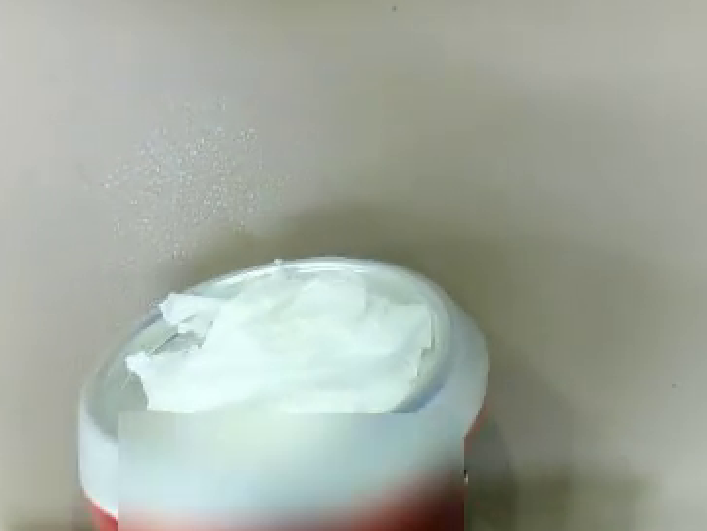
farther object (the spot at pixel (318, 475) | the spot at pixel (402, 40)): The spot at pixel (402, 40).
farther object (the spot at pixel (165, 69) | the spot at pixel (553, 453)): The spot at pixel (553, 453).
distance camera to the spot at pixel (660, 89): 11.2cm.
